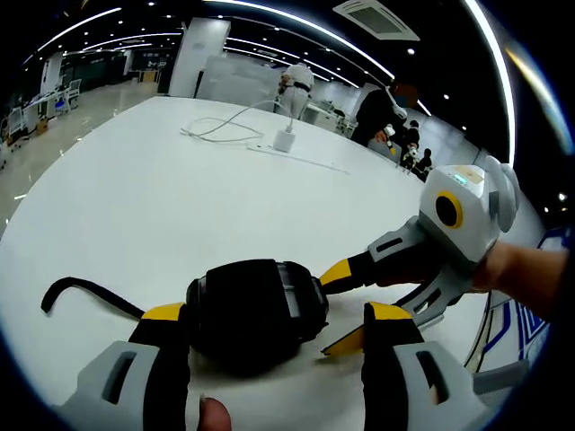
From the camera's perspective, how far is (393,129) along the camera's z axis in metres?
1.114

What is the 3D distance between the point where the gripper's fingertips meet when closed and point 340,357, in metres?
0.091

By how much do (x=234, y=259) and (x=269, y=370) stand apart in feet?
0.371

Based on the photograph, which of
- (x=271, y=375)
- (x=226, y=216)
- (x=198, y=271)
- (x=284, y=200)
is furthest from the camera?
(x=284, y=200)

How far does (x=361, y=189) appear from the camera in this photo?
471mm

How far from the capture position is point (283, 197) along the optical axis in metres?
0.304

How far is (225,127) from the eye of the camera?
48.7 cm

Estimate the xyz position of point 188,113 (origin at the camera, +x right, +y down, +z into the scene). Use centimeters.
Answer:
(-31.3, -35.2, 50.9)

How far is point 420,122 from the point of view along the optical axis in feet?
13.783

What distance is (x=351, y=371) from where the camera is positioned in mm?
127

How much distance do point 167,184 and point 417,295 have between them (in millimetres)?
315

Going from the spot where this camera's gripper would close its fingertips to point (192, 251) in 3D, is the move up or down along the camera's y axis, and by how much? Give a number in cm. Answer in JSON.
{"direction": "up", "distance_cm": 2.5}

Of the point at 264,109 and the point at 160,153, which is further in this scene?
the point at 264,109

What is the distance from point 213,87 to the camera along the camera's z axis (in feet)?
2.540

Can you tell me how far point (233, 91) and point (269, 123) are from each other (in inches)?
15.77

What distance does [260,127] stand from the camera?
0.579m

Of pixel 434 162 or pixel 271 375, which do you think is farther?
pixel 434 162

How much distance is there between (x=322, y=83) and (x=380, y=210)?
653.9 centimetres

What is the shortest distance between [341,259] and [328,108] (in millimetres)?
5363

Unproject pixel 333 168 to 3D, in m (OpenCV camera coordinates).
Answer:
(0.146, -0.143, 0.510)

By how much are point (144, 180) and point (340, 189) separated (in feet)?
1.269

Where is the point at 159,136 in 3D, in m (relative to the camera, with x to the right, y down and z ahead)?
(-0.273, -0.183, 0.332)

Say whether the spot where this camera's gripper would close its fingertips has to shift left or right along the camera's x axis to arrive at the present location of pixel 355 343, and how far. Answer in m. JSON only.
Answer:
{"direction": "right", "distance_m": 0.052}

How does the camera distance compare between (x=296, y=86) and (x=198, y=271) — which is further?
(x=296, y=86)

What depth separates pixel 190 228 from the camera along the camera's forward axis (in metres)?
0.195

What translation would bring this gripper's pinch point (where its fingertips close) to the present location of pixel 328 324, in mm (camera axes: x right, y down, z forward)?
(42, 46, 48)

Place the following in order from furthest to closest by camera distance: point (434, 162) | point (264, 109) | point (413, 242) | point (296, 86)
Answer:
point (434, 162), point (296, 86), point (264, 109), point (413, 242)
